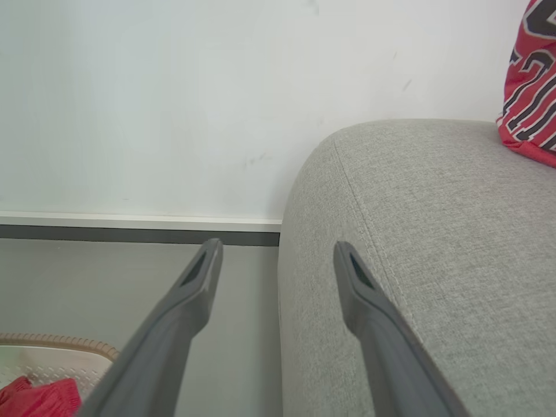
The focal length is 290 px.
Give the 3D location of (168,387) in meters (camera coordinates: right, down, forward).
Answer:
(-0.026, 0.042, 0.062)

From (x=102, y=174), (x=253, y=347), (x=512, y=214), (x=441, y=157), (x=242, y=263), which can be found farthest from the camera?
(x=242, y=263)

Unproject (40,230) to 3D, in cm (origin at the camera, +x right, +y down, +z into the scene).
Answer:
(-48.2, 4.4, 55.5)

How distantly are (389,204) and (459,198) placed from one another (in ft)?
0.144

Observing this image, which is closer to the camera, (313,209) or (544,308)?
(544,308)

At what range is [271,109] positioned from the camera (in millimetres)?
443

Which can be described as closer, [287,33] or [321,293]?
[321,293]

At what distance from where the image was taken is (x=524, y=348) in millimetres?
105

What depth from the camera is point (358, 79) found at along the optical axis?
422 mm

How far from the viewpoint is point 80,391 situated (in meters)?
0.291

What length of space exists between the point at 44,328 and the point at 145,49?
44.8cm

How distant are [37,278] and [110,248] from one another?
13.0 cm

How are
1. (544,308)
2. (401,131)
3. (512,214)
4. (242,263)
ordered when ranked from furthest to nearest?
(242,263) > (401,131) > (512,214) > (544,308)

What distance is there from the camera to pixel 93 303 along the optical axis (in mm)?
466

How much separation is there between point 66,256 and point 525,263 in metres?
0.678

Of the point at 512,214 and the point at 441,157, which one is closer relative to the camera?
the point at 512,214

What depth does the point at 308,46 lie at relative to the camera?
0.394 meters

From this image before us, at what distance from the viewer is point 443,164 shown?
0.702 feet

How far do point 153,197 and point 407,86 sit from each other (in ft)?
1.542

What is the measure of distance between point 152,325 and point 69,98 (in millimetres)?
485

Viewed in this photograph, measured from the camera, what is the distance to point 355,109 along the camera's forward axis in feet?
1.470

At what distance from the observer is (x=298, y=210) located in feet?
0.937

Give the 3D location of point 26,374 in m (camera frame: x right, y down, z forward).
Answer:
(-0.280, 0.183, 0.285)
